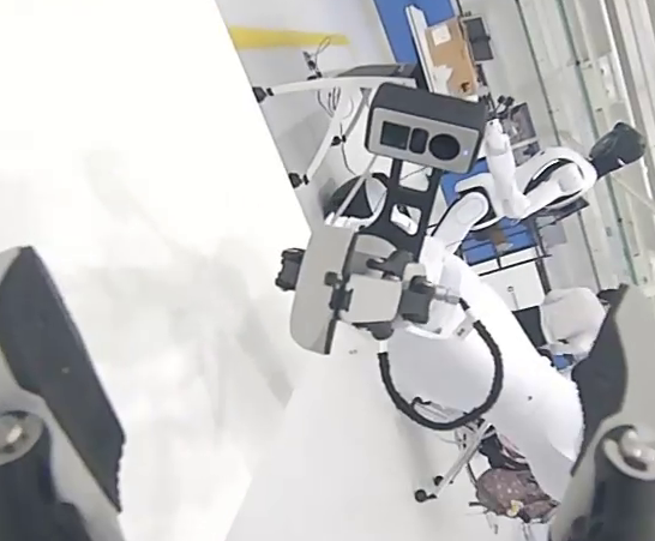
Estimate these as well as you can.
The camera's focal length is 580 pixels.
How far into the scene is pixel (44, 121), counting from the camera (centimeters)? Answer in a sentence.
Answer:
Pixel (44, 121) lies at roughly 35 cm from the camera.
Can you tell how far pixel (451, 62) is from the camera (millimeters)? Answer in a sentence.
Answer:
The camera is separated from pixel (451, 62) by 2567 mm.
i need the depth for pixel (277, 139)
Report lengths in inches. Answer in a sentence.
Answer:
Seen from the camera, pixel (277, 139) lies at a depth of 107 in.
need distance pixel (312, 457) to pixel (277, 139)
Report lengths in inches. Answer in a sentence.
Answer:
Pixel (312, 457) and pixel (277, 139) sit about 57 in from each other.
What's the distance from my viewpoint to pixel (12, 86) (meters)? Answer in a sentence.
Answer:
In this image, the depth of pixel (12, 86) is roughly 0.33 m.
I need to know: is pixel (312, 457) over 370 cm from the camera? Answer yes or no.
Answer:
No.
